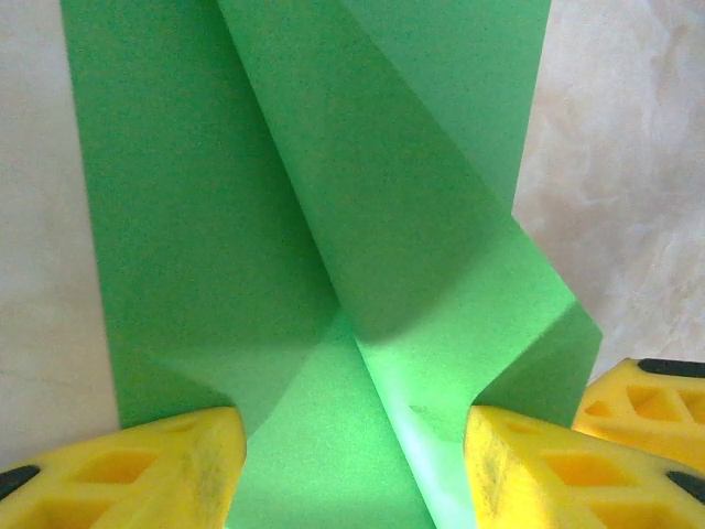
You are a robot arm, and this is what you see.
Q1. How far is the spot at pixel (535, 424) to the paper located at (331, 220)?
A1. 5.3cm

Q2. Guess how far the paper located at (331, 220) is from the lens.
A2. 8.2cm

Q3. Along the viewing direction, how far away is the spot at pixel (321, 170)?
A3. 7.7cm

